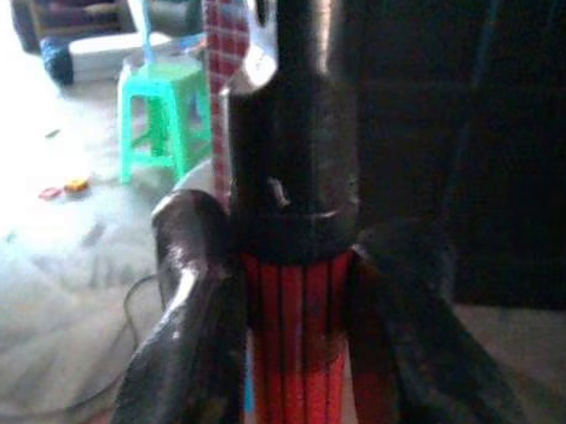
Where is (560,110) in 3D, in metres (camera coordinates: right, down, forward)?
(0.551, -0.202, 1.008)

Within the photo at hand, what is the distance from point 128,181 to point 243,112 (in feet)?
5.793

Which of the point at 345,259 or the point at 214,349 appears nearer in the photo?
the point at 214,349

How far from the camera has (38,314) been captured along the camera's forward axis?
116.1 cm

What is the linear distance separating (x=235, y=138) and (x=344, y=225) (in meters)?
0.023

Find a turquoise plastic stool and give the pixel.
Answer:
(161,112)

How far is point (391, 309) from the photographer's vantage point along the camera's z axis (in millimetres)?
72

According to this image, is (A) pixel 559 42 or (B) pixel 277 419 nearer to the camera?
(B) pixel 277 419

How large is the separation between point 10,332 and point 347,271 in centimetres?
123.7

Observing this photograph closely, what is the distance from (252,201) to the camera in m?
0.081

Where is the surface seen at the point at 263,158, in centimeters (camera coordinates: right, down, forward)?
(-0.3, -0.8, 7.7)

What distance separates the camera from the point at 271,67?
7.2 centimetres

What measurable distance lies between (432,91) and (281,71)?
39.65 inches

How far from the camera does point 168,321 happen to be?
0.230 ft

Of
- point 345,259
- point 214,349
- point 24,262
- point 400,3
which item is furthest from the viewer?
point 24,262

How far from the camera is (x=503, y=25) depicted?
94.5cm

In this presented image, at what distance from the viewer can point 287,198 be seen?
0.079 meters

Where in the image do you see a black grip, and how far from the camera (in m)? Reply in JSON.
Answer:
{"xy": [296, 168], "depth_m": 0.076}

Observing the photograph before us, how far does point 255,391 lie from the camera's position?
109mm
